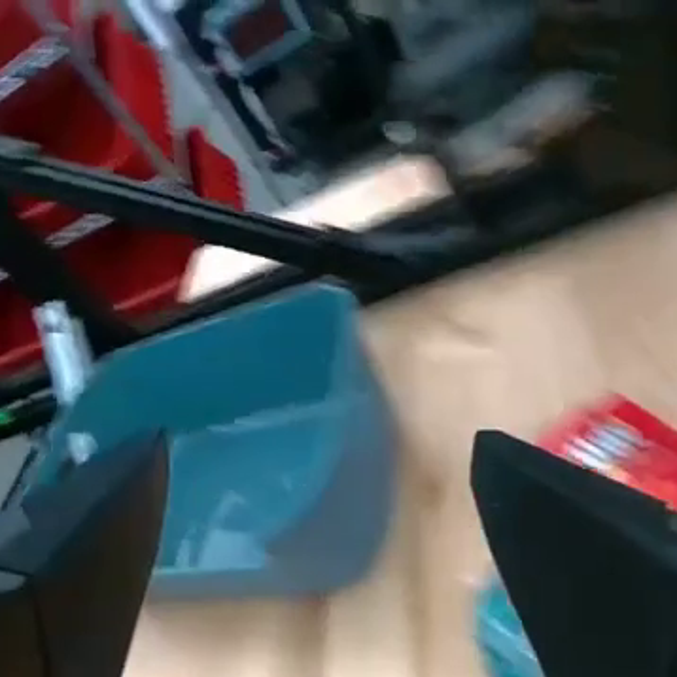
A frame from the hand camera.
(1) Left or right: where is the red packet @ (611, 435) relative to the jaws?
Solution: right
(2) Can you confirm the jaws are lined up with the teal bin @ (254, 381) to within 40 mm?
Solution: nope
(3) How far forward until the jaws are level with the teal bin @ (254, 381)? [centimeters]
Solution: 25.0 cm
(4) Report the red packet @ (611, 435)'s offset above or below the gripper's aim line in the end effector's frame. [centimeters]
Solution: 6.9 cm down
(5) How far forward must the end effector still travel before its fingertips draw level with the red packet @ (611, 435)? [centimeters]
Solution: 13.0 cm
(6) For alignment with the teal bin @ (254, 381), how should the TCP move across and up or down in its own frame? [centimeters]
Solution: 1.9 cm left; 9.8 cm down
